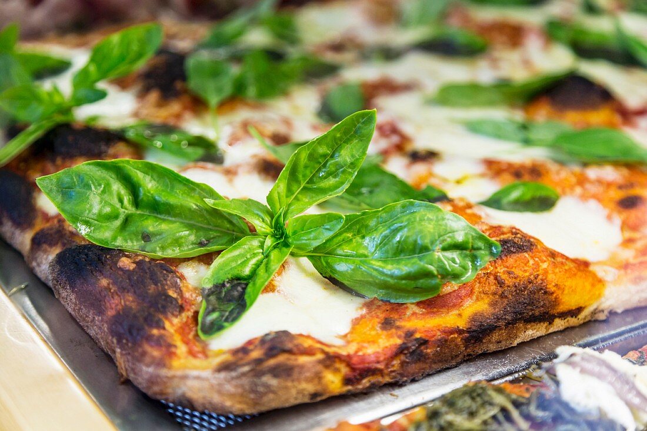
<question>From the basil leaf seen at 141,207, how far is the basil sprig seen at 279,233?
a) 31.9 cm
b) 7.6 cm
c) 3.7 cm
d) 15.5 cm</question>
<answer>c</answer>
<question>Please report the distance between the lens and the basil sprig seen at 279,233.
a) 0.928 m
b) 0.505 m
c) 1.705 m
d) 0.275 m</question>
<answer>d</answer>
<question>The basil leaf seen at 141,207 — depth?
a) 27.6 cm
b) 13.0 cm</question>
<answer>a</answer>
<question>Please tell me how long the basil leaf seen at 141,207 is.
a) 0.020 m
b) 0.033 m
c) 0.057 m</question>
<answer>c</answer>
